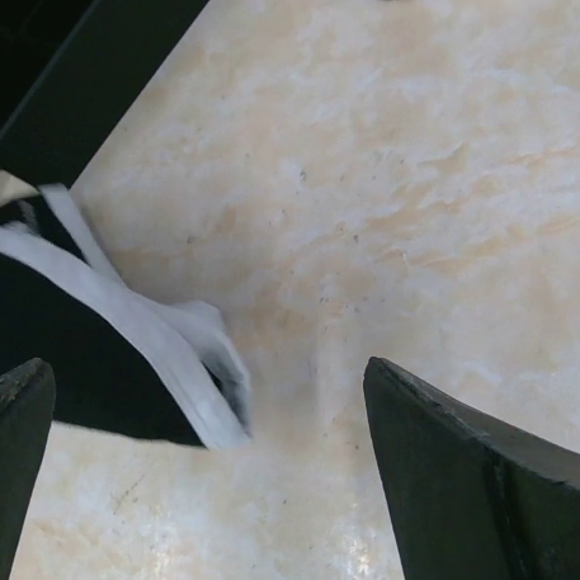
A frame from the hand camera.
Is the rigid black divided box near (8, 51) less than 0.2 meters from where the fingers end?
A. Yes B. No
B.
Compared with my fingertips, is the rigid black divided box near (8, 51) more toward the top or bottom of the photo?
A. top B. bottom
A.
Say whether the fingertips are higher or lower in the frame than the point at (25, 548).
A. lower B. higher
B.
